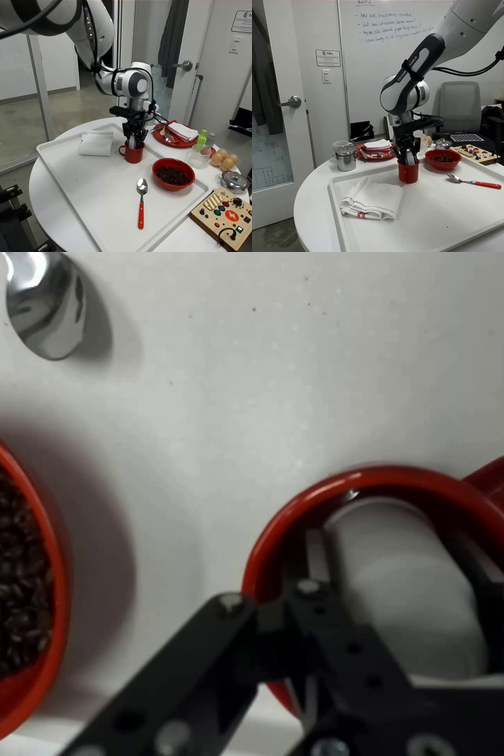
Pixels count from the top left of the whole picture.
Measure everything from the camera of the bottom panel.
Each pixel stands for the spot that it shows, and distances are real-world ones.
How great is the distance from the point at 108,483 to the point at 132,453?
0.76 inches

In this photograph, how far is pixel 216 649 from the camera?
0.103 meters

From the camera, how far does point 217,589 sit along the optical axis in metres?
0.248

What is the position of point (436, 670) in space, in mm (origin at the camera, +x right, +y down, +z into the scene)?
(43, 39, 117)

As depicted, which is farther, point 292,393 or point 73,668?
point 73,668

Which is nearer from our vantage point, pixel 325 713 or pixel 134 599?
pixel 325 713

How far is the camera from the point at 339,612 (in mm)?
115

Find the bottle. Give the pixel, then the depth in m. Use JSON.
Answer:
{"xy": [408, 595], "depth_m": 0.124}

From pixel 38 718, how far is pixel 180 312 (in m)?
0.202

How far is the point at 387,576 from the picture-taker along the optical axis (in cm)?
12.9

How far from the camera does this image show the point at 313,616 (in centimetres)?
11.4

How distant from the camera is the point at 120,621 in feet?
0.860

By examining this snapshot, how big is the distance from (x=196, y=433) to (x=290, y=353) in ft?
0.183

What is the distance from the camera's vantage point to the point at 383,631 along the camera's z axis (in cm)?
12.1

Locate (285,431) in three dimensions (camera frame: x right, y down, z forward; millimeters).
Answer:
(15, -32, 228)

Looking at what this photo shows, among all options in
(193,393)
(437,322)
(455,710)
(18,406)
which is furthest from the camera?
(18,406)

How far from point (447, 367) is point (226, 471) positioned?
10.6 centimetres

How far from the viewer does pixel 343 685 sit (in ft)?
0.287
